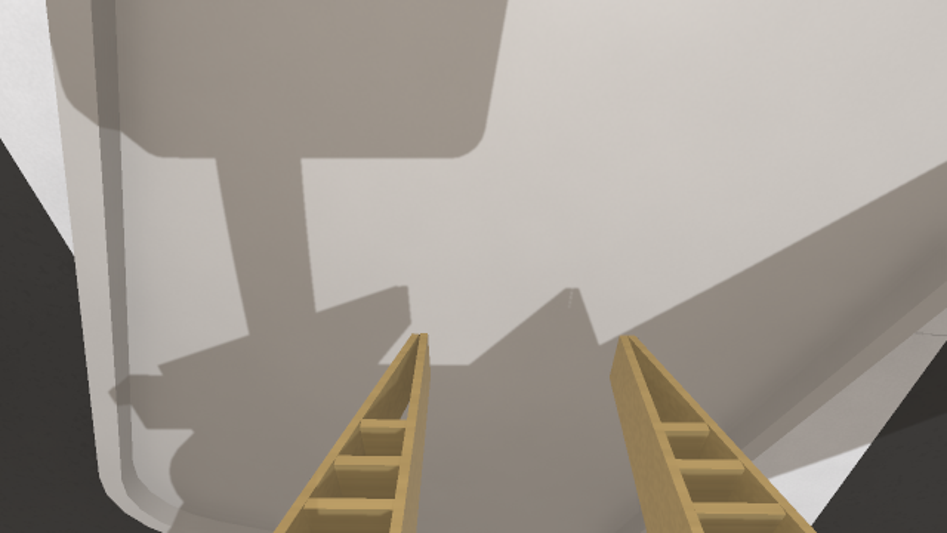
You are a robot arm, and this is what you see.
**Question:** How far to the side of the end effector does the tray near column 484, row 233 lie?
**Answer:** Left by 0.008 m

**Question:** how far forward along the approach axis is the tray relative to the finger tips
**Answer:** 0.027 m

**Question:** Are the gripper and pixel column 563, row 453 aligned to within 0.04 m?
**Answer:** No

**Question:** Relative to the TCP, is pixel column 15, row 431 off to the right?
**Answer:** No

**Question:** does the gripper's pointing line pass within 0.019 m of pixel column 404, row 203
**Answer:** No

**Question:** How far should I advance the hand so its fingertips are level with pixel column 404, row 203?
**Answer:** 0.027 m

